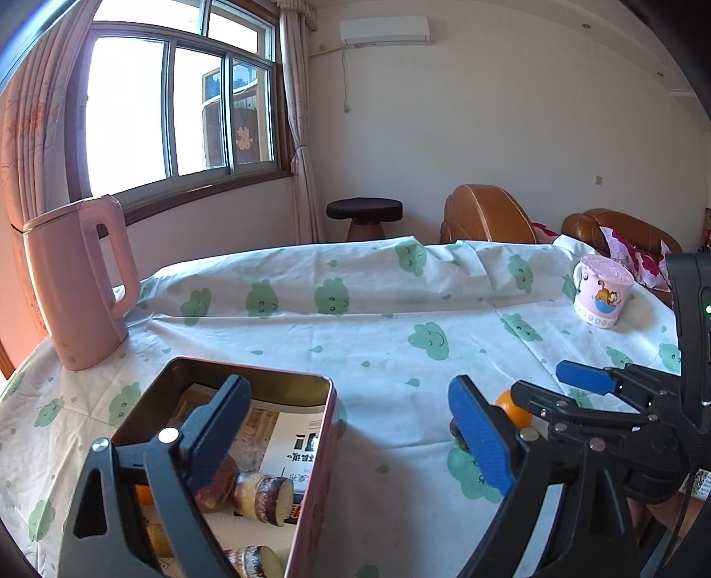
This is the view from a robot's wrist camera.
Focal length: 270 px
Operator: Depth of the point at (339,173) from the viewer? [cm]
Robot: That's 228.8cm.
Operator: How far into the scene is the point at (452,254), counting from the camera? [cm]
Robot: It's 37.6cm away.
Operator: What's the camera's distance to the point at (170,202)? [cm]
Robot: The point at (170,202) sits about 103.4cm away.
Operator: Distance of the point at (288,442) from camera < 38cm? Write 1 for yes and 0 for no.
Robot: 1
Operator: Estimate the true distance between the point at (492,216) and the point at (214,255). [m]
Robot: approx 1.489m
